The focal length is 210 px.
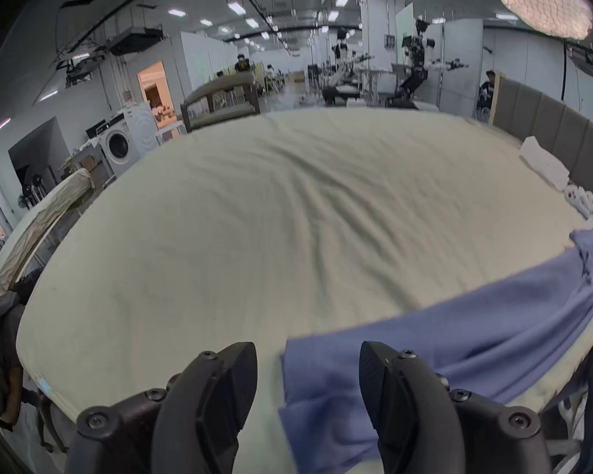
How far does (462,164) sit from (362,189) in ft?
1.050

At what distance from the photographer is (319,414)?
0.113m

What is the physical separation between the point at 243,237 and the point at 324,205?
124mm

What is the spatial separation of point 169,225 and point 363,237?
31.4 cm

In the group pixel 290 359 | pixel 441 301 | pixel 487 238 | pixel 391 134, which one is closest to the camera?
pixel 290 359

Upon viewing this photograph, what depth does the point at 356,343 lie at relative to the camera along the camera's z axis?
0.482ft

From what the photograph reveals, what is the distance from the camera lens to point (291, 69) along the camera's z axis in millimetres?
5626

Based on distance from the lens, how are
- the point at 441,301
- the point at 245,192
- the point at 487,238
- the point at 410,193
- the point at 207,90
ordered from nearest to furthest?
the point at 441,301, the point at 487,238, the point at 410,193, the point at 245,192, the point at 207,90

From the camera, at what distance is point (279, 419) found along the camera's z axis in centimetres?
12.2

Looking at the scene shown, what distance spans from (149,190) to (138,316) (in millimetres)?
395

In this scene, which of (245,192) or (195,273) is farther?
(245,192)

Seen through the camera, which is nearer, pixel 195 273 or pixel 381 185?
pixel 195 273

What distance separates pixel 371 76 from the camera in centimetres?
303.5

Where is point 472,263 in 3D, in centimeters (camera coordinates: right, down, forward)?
(21.8, 3.0, 20.0)

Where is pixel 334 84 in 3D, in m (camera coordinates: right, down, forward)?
(0.672, -2.900, 3.290)

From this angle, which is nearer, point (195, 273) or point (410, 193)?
point (195, 273)

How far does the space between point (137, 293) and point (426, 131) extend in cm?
86.4

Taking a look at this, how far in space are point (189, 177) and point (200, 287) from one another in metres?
0.343

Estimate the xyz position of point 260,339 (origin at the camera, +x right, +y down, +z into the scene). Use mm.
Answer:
(-34, 93, 175)

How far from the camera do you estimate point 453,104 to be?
7.127ft

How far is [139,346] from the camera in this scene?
172mm

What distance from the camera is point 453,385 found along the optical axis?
0.115 meters

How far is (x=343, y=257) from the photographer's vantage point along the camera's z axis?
0.232m
